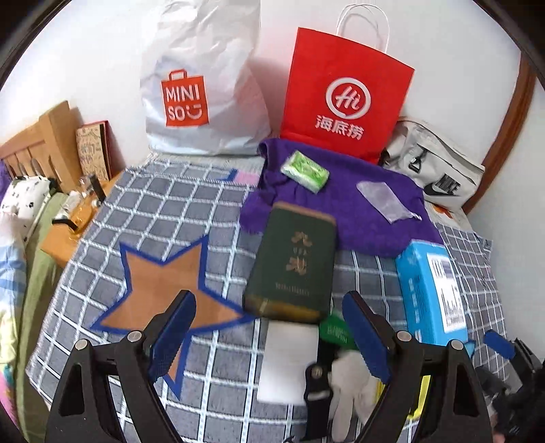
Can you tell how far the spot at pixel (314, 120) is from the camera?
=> about 14.0 in
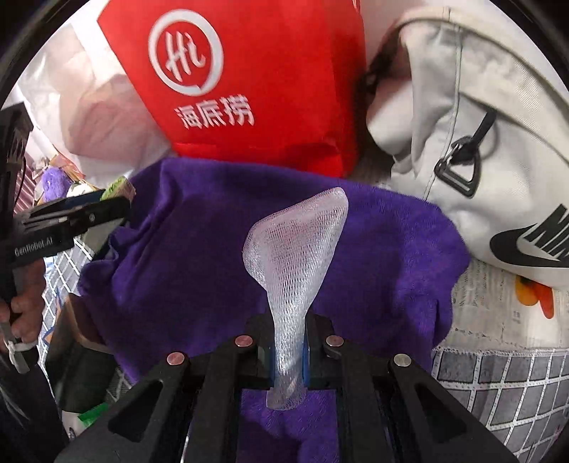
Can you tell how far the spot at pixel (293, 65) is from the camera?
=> about 4.1 in
